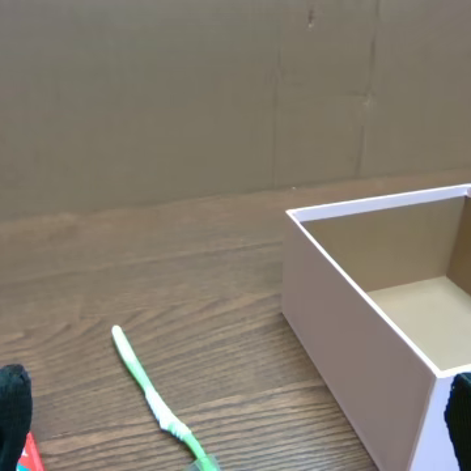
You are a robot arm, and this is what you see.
Query: to point at the green toothbrush located at (155, 401) how must the gripper move in left right and up down
(Unit: mm)
Result: left by 60 millimetres, down by 159 millimetres
Query: From the camera, how far is the green toothbrush located at (155, 401)? (Unit: mm)
Result: 294 millimetres
